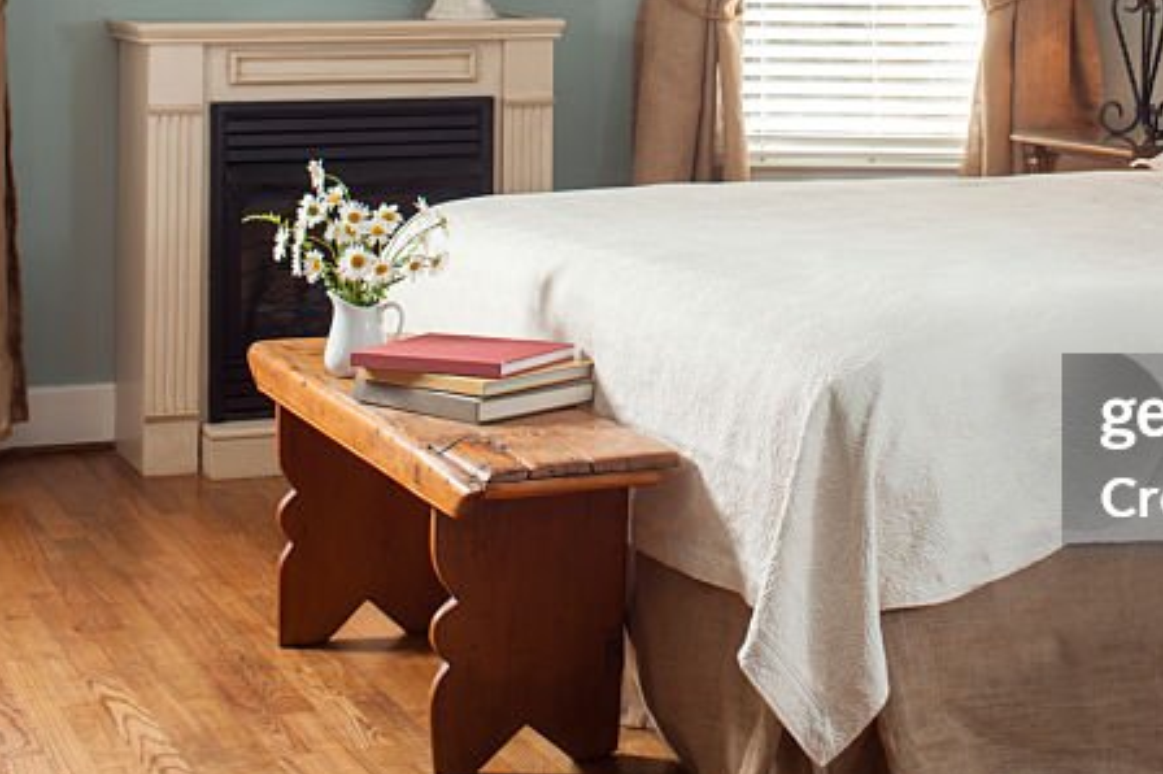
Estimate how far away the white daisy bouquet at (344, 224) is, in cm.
401.6
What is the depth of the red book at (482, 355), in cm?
361.9
